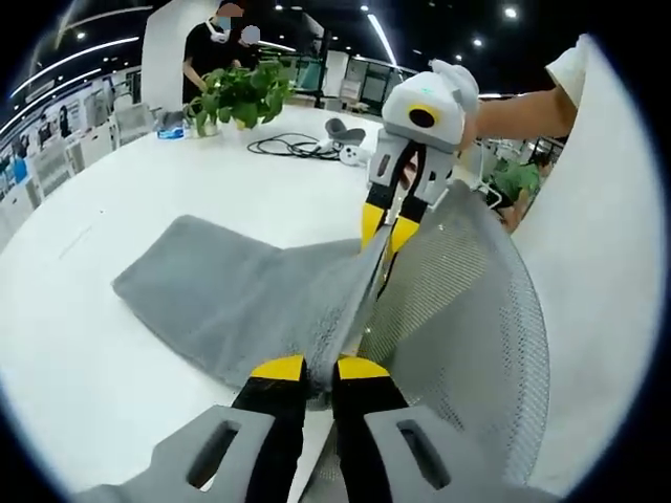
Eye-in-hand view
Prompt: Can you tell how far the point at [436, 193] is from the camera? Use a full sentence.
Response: Relative to the camera, the point at [436, 193] sits at a depth of 195 mm.

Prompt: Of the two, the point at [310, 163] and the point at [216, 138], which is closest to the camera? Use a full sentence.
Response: Between the point at [310, 163] and the point at [216, 138], the one more in the foreground is the point at [310, 163].

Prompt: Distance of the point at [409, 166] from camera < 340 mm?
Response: Yes

